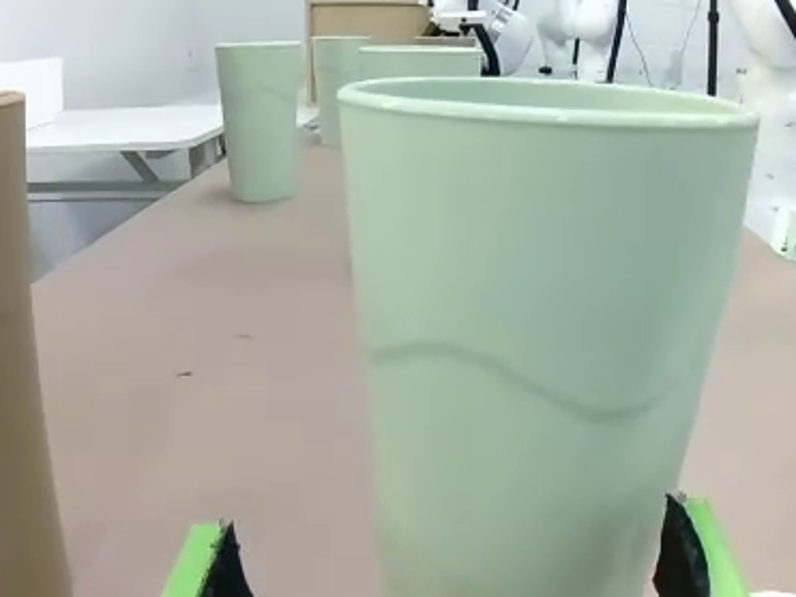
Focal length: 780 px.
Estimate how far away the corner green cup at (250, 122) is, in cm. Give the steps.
Physical size ≈ 7.2 cm
Endpoints: (224, 122), (295, 122)
Size in the image = 295 − 224 = 71 px
Depth = focal length × physical size ÷ size in the image = 780 × 7.2 ÷ 71 = 79.1 cm
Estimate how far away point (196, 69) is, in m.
3.602
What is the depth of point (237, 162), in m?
0.781
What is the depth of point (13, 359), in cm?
19.5
